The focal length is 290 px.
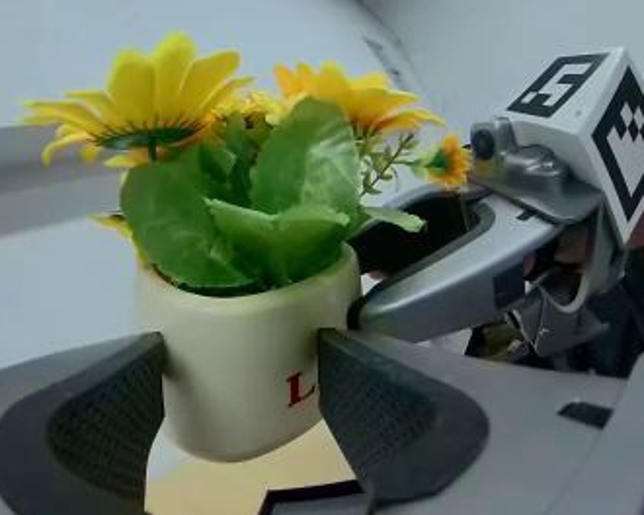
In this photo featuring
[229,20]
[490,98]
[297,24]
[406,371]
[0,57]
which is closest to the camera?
[406,371]

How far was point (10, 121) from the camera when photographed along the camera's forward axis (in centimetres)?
29.6

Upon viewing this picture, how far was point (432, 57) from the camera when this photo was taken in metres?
2.43

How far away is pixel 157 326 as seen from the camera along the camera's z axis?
0.09 metres

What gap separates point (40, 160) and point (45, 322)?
0.36 m

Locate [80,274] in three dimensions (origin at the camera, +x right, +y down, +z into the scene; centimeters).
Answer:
(-48.9, 6.0, 49.0)

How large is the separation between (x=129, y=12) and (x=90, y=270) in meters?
0.74

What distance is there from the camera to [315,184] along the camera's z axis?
9.5 cm

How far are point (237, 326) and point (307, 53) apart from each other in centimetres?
143.3

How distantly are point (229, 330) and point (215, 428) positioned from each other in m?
0.05

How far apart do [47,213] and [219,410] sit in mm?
653

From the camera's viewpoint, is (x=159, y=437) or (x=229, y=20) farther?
(x=229, y=20)

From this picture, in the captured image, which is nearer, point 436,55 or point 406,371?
point 406,371

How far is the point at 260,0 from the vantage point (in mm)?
1053

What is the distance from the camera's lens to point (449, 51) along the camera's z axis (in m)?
2.34

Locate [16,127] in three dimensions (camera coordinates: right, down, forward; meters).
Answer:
(-0.538, -0.208, 0.309)

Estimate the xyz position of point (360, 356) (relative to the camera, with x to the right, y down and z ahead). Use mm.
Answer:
(11, 27, 84)

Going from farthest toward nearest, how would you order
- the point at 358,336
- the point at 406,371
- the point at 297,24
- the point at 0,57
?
the point at 297,24 > the point at 0,57 > the point at 358,336 > the point at 406,371

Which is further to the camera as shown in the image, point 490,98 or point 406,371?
point 490,98

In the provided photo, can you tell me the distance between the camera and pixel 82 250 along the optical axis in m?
0.50

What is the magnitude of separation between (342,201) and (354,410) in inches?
2.52

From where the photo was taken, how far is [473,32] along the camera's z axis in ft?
7.16

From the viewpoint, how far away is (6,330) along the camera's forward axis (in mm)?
363
